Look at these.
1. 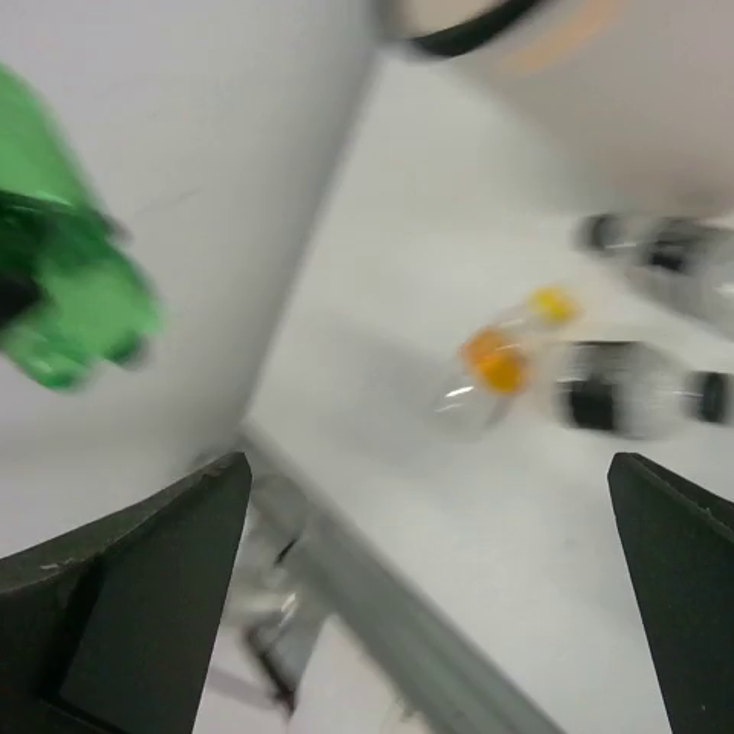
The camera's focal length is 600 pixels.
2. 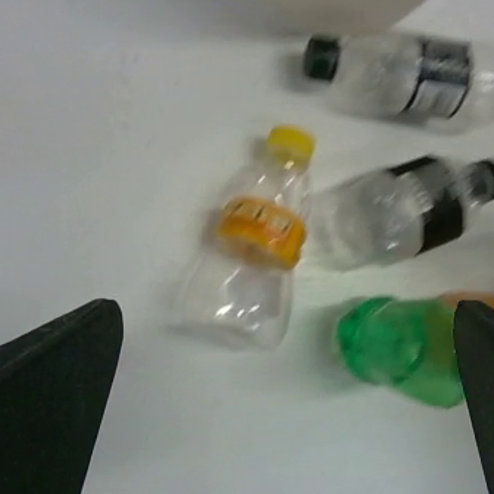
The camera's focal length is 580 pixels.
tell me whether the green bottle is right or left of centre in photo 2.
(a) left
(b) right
b
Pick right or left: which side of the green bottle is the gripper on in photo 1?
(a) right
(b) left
a
